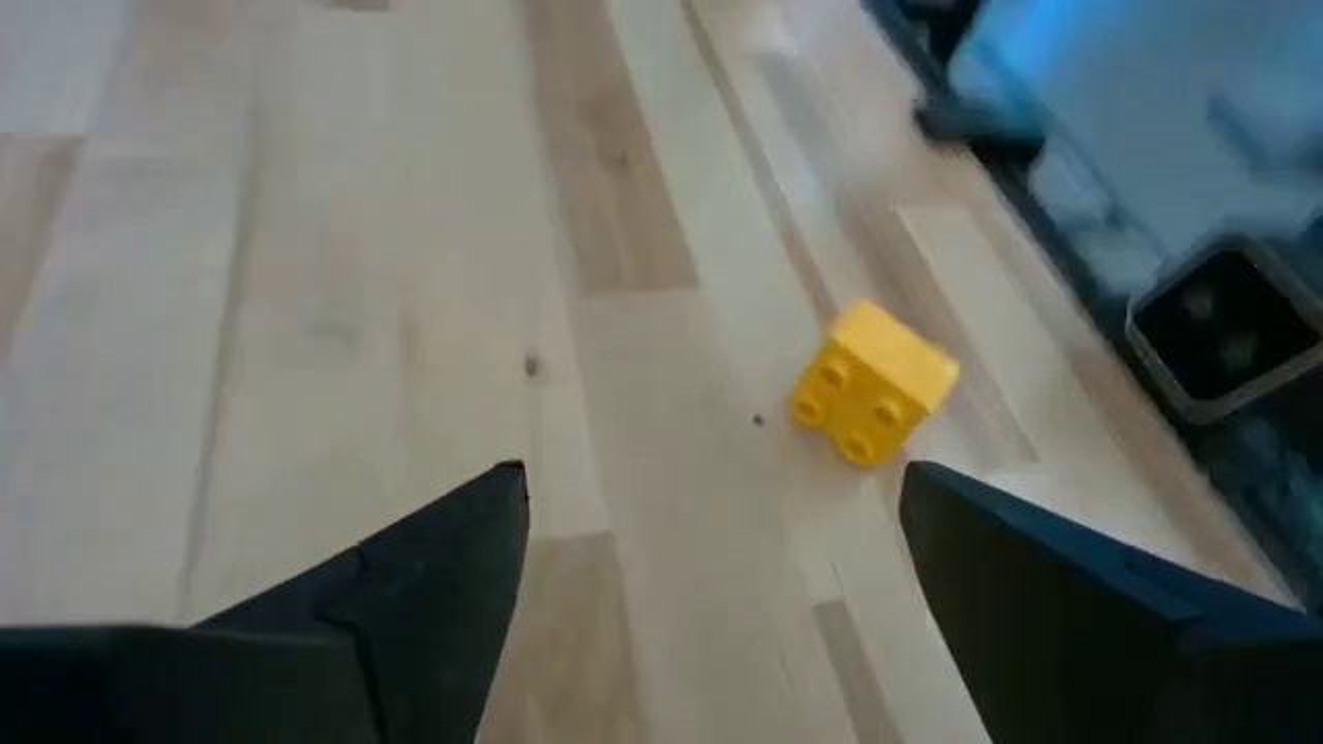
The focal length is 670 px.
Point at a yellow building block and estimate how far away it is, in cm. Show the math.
Position in the image: (875, 385)
Opposite edges: (833, 439), (910, 331)
Size in the image = √((910 - 833)² + (439 - 331)²) = 133 px
True size ≈ 3.6 cm
Depth = focal length · true size / size in the image = 670 · 3.6 / 133 = 18.1 cm
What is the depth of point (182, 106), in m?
0.214
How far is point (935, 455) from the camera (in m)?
0.195
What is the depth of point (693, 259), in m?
0.221
